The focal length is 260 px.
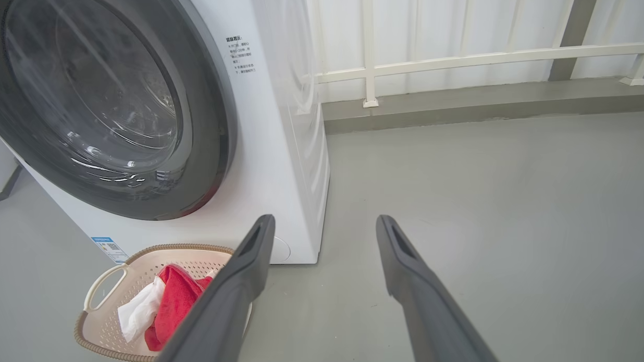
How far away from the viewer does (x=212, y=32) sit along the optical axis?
349 mm

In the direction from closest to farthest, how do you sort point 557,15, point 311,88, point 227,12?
point 227,12 < point 311,88 < point 557,15

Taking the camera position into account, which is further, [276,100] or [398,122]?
[398,122]

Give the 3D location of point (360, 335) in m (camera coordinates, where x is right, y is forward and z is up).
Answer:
(0.076, 0.482, -0.305)

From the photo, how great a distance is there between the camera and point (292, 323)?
0.520 metres

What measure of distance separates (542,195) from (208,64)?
0.901 m

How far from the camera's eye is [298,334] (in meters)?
0.498

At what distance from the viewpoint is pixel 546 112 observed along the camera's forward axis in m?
1.110

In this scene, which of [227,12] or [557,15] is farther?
[557,15]

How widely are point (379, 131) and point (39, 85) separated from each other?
1141 millimetres

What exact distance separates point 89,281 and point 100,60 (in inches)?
25.90

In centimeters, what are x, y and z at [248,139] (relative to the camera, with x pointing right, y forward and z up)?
(-12.4, 43.2, 6.9)

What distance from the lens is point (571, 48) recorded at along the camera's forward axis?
3.719 feet

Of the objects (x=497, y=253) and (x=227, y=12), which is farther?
(x=497, y=253)

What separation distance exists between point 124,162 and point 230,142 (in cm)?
28.7

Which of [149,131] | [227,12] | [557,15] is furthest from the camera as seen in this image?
[557,15]

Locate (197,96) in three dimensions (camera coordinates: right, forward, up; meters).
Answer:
(-0.180, 0.374, 0.122)

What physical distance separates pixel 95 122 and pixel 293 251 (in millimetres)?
489

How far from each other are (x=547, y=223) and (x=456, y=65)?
849 mm

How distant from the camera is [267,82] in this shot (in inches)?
14.97

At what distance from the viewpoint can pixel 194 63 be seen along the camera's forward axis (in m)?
0.346

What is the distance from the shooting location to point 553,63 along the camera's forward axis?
119.0cm

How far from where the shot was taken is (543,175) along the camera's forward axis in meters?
0.808
